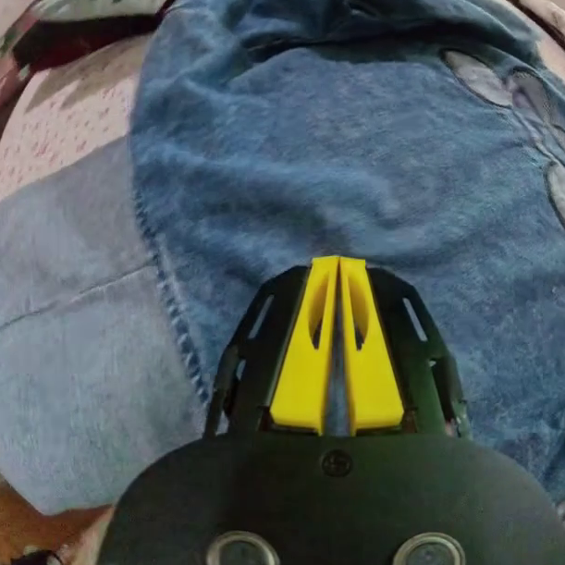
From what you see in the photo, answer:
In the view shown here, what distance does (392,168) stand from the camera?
17.3 cm

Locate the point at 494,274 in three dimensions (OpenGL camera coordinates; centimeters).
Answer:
(16.3, 0.4, -15.7)

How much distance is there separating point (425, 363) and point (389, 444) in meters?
0.030

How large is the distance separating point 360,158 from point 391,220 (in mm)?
54

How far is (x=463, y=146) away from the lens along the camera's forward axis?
17.2 centimetres

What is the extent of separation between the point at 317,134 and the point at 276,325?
155 millimetres

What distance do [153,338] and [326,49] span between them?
29.8 centimetres

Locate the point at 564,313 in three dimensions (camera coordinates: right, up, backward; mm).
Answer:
(255, -37, -143)

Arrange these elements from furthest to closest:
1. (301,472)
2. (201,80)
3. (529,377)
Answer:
(201,80)
(529,377)
(301,472)

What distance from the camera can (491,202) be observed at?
164 millimetres

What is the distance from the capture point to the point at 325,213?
0.553 ft

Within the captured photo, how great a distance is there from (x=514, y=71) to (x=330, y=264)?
406mm

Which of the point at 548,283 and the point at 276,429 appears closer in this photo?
the point at 276,429

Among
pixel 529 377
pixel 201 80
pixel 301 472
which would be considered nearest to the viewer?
pixel 301 472

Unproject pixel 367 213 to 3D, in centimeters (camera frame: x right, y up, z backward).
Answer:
(5.9, 4.9, -16.9)

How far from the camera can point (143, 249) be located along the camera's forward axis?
0.171 meters

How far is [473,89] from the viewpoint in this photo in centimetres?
17.9

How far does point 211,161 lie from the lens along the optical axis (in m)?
0.172

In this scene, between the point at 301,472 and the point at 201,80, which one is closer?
the point at 301,472

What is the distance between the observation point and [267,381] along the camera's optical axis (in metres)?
0.073

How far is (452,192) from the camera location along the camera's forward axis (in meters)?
0.168

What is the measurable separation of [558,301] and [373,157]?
0.217m

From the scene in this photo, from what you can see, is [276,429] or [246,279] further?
[246,279]
